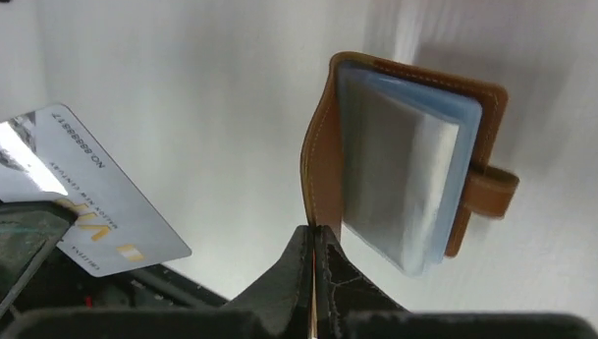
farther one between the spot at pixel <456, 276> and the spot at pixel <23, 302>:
the spot at pixel <23, 302>
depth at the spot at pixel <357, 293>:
8.5 cm
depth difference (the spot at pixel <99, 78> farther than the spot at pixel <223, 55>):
8.2 cm
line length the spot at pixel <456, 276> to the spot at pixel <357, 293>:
19.5 cm
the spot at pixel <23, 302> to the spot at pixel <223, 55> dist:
34.2 cm
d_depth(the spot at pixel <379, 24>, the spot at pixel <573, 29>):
4.8 cm
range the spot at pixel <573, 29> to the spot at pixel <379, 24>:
9.6 cm
